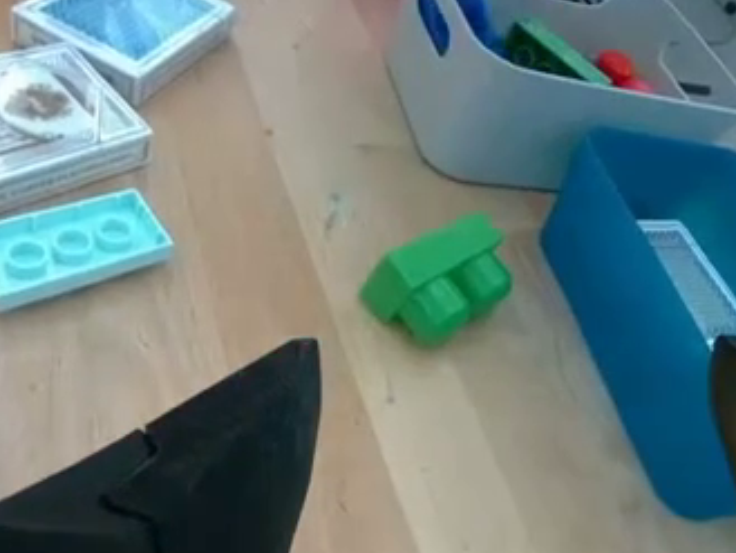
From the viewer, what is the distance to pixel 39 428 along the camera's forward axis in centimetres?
24.2

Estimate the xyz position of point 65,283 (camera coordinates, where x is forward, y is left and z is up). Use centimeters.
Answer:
(26.6, 10.5, -0.2)

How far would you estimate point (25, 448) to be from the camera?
0.237 meters

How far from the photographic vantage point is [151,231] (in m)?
0.291

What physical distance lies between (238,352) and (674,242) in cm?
25.3

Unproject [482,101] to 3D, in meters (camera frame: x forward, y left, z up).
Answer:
(0.358, -0.058, 0.088)

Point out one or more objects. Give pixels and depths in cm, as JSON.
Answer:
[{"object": "knobbed green brick", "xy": [439, 278], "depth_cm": 30.3}]

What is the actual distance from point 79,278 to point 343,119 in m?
0.179

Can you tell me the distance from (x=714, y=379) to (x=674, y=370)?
203 mm

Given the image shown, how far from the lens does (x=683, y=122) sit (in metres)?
0.375

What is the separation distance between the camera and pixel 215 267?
30.5 cm

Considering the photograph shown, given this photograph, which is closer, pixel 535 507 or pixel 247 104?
pixel 535 507

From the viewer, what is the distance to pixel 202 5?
0.384m

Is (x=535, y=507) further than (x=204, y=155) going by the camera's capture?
No

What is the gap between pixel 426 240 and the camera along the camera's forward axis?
12.20 inches

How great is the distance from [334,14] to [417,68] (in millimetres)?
96

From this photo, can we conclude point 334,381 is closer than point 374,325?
Yes

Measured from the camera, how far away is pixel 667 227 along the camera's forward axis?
0.401 metres
